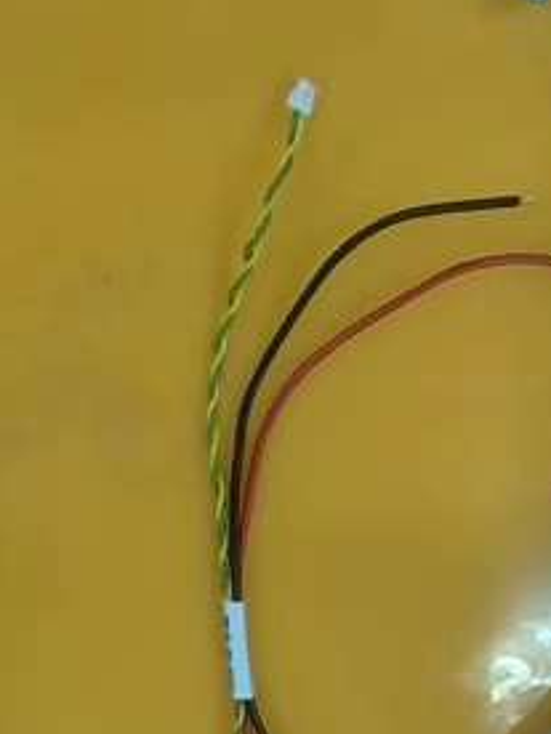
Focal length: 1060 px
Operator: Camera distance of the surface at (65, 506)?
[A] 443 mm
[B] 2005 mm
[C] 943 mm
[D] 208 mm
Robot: D
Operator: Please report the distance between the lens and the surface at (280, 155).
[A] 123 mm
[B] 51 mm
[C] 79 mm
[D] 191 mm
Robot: D
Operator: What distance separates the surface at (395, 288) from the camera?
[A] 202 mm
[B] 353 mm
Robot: A
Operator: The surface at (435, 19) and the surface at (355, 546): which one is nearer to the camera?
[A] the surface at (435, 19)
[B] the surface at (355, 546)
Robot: A
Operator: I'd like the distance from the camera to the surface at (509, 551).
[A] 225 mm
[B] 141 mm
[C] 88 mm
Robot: A
